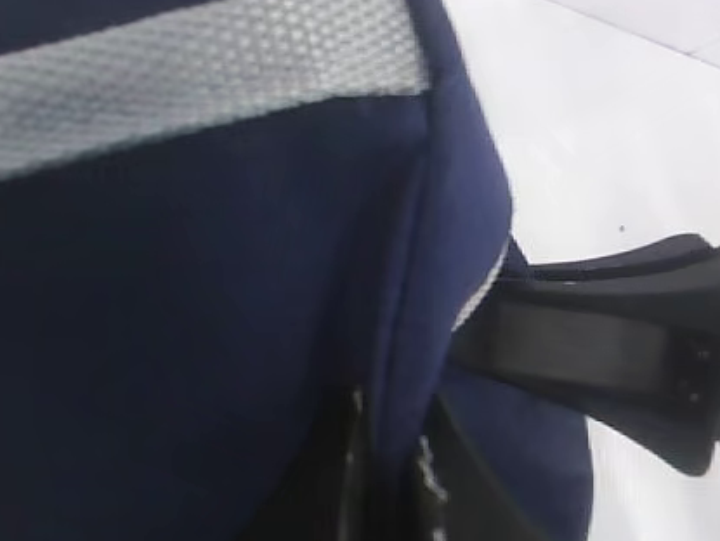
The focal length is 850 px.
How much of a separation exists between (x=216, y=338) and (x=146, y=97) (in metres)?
0.034

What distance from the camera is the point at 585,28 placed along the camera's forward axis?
24.75 inches

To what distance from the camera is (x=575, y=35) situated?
2.021 feet

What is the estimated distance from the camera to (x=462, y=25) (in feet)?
1.732

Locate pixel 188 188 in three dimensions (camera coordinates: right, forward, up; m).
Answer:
(-0.023, 0.115, 0.011)

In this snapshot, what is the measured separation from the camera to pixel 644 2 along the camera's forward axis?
62.7cm

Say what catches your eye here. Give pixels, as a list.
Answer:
- grey handle strap (110, 89)

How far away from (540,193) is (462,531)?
474 millimetres

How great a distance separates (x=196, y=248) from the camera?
116 millimetres

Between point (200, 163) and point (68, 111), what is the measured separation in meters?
0.018

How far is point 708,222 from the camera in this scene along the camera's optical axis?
679 millimetres

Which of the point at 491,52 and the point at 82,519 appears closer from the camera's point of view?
the point at 82,519

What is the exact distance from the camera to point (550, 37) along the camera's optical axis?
1.947 ft

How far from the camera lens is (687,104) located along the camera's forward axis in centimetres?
71.1

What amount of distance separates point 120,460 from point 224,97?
53 mm

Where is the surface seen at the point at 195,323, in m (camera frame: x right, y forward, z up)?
(-0.023, 0.118, -0.007)

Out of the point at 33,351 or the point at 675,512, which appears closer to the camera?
the point at 33,351

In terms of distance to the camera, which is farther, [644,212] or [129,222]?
[644,212]
